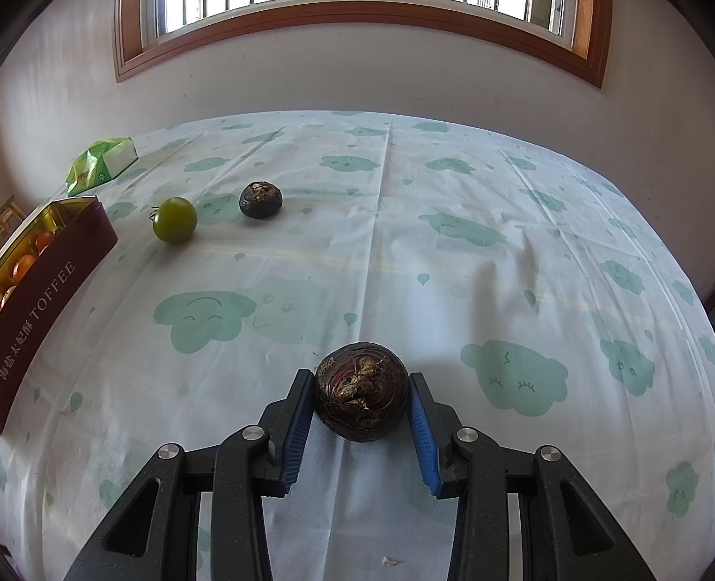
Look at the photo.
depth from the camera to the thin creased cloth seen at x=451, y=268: 182 mm.
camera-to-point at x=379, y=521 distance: 85 mm.
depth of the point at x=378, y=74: 580 mm.
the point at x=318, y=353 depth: 138 mm.
